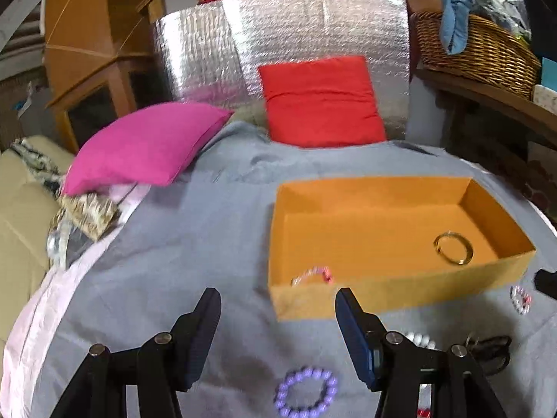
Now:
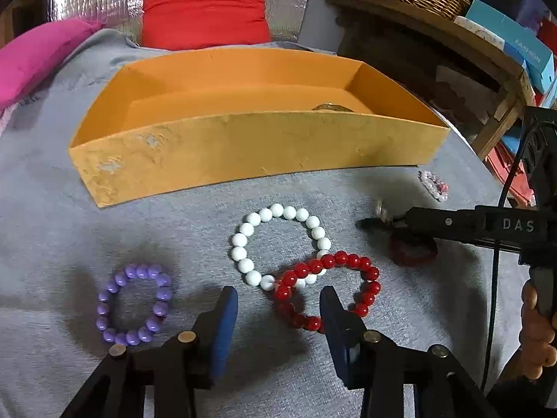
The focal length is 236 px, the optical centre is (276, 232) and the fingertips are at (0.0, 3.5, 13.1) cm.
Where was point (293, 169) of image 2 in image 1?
[421, 303]
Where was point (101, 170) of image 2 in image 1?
[292, 302]
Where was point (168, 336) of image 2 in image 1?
[330, 415]
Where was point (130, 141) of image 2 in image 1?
[320, 290]
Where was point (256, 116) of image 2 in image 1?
[406, 278]
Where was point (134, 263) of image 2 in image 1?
[310, 367]
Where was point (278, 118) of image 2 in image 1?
[420, 278]
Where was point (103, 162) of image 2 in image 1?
[296, 299]
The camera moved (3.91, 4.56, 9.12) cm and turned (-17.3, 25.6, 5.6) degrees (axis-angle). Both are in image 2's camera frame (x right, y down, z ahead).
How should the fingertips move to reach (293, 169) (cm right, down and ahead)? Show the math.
In image 1: (421, 303)
Lens distortion: too large to triangulate
Estimated depth ≈ 19.2 cm
Right of the camera ≈ 1.4 cm
Down from the camera ≈ -5.3 cm
From the fingertips = (right, down, depth) − fingertips = (1.4, -5.3, 19.2) − (0.0, 3.5, 13.1) = (1.4, -8.8, 6.1) cm
Between the fingers? no
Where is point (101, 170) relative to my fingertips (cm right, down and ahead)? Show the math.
In image 1: (292, 302)
Lens distortion: too large to triangulate
Estimated depth ≈ 12.5 cm
Right of the camera ≈ -12.0 cm
Down from the camera ≈ -4.3 cm
From the fingertips = (right, down, depth) − fingertips = (-12.0, -4.3, 12.5) − (0.0, 3.5, 13.1) = (-12.0, -7.8, -0.6) cm
Between the fingers? no
